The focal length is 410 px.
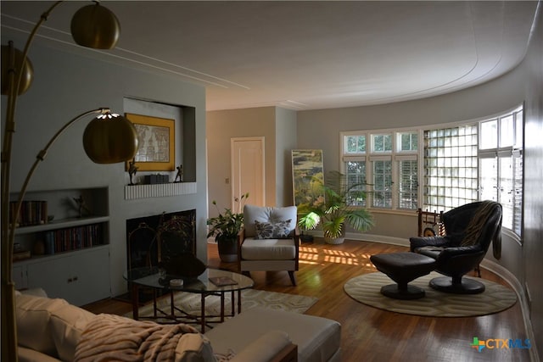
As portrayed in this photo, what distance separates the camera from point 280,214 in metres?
5.56

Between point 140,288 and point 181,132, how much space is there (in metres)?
2.17

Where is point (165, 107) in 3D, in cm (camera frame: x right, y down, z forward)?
(-140, -98, 549)

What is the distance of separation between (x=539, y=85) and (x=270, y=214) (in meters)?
3.49

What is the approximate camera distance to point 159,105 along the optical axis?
5.38m

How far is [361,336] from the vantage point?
3.48m

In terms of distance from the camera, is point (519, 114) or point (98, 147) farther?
point (519, 114)

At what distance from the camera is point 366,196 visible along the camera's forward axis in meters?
7.61

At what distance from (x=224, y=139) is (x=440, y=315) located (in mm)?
5294

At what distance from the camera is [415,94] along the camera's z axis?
661cm

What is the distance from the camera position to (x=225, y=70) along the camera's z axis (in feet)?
15.9

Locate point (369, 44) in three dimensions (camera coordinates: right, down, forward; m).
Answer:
(0.91, -1.26, 3.83)

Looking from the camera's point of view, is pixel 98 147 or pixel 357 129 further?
pixel 357 129

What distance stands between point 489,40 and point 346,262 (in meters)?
3.51

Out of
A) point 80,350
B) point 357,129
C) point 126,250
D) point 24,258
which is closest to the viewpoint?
point 80,350

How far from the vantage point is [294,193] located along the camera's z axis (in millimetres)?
7789

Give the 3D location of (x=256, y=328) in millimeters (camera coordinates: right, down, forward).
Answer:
(-91, 907, 2549)

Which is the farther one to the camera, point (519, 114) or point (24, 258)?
point (519, 114)

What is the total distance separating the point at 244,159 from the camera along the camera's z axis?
7.90 meters

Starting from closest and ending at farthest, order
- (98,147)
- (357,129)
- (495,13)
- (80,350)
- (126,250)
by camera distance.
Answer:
1. (98,147)
2. (80,350)
3. (495,13)
4. (126,250)
5. (357,129)

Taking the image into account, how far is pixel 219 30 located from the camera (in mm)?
3395

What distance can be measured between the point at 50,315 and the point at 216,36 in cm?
263

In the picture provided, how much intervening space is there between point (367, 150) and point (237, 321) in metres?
5.65
